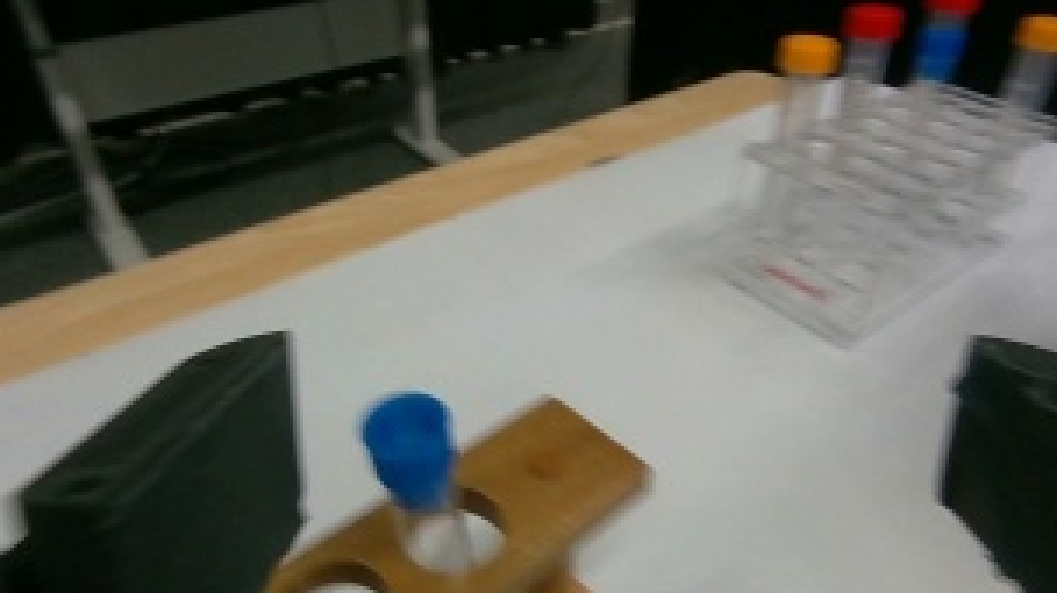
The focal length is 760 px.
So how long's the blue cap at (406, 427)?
0.9 inches
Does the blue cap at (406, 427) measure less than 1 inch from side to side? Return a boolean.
True
